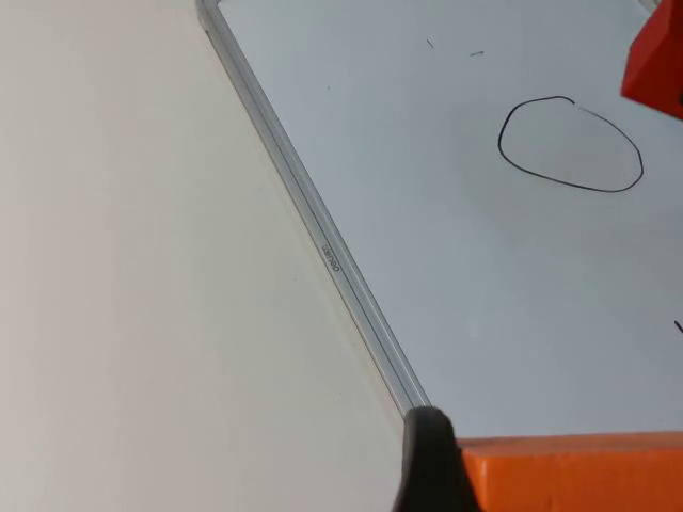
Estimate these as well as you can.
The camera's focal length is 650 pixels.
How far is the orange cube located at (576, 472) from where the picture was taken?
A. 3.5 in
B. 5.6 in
A

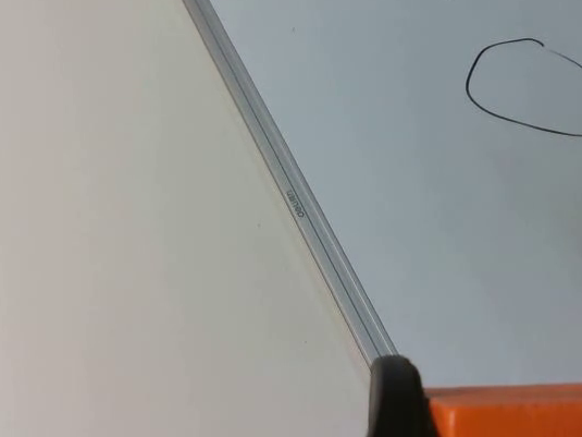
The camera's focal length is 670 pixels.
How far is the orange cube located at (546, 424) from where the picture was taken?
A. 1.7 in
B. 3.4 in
B

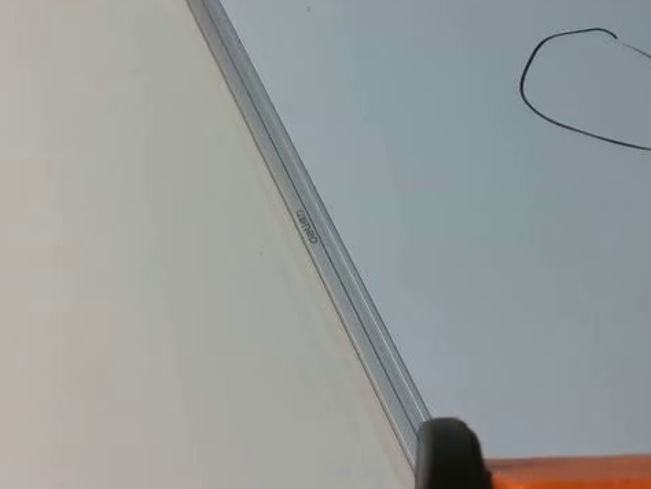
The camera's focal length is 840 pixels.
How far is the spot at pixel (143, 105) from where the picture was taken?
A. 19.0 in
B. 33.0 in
A

